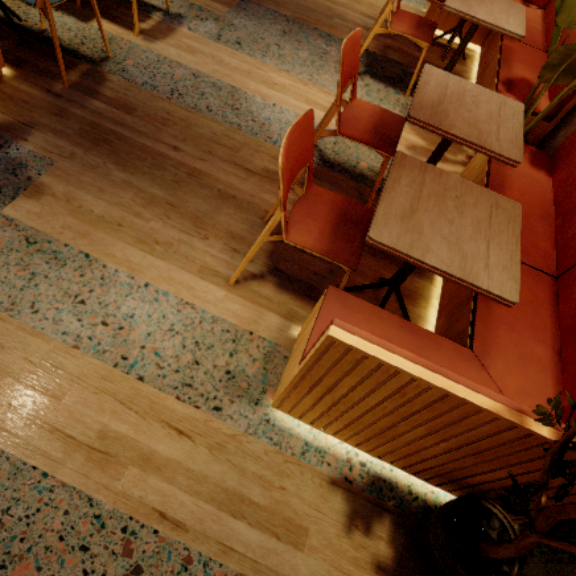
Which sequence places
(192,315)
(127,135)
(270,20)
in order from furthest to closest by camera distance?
(270,20)
(127,135)
(192,315)

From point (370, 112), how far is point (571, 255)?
1426 mm

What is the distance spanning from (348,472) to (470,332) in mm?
870

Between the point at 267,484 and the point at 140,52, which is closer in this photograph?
the point at 267,484

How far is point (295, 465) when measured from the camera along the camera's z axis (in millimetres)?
1924

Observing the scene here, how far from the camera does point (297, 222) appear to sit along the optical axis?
2126 mm

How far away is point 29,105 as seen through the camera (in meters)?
2.68

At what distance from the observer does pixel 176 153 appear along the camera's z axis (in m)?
2.81

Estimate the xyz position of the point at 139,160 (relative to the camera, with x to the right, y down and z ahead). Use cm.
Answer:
(-98, -83, 268)

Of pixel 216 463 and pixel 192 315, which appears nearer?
pixel 216 463

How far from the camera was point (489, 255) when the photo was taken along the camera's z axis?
1.88 metres

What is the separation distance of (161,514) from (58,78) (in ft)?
9.73

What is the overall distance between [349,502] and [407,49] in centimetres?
443

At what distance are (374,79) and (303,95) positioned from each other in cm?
86

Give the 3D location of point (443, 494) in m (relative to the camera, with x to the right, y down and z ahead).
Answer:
(0.71, 0.97, 2.06)

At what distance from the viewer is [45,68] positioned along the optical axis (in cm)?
293

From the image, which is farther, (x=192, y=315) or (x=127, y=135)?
(x=127, y=135)

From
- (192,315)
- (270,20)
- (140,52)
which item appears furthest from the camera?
(270,20)

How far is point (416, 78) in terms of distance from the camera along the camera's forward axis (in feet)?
14.0

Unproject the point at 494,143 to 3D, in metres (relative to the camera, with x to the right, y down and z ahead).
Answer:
(1.08, -0.77, 2.40)

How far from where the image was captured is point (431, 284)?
9.15 ft

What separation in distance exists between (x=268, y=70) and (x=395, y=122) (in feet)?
4.72

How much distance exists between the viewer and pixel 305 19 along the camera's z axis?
4.38 meters
